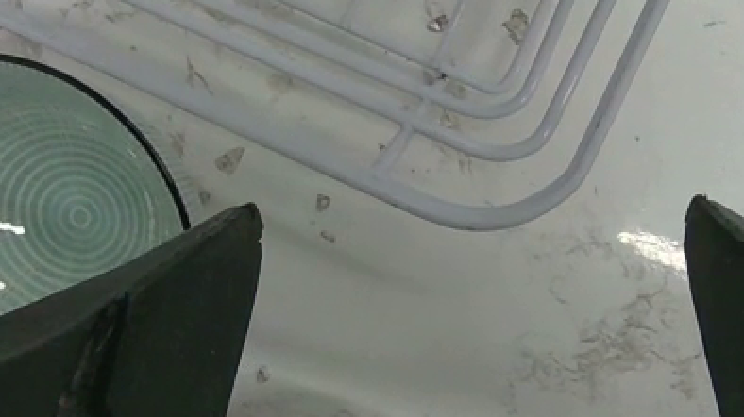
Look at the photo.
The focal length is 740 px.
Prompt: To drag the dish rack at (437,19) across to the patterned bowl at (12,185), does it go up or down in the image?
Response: Down.

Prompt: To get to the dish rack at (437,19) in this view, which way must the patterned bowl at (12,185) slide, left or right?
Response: Right.

